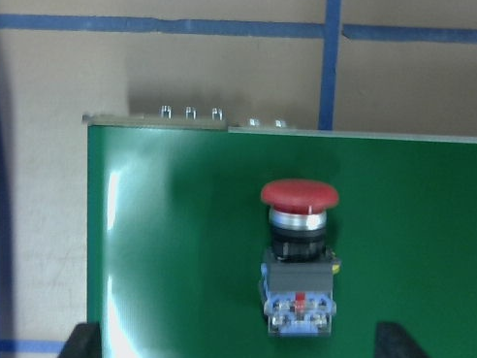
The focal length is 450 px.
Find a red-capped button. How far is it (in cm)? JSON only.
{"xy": [289, 196], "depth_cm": 24.1}
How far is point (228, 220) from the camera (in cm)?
25.5
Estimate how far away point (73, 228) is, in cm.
32.9
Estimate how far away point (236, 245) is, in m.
0.26
